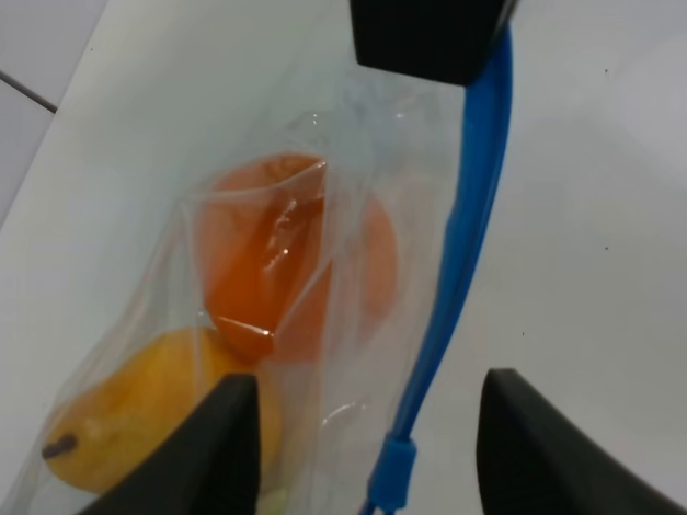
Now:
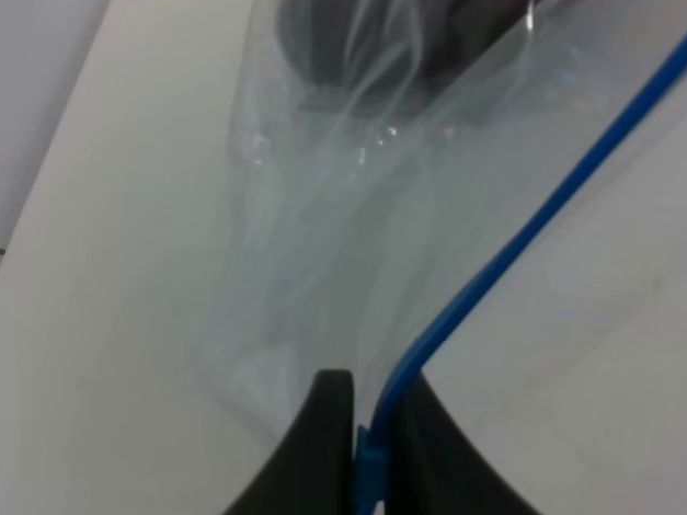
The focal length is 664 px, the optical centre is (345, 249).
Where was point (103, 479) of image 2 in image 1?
out of view
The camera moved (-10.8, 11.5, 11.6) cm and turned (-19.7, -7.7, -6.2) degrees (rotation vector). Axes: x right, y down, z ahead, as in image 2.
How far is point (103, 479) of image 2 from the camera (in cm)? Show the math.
In image 1: out of view, so can't triangulate
Depth ≈ 28.5 cm
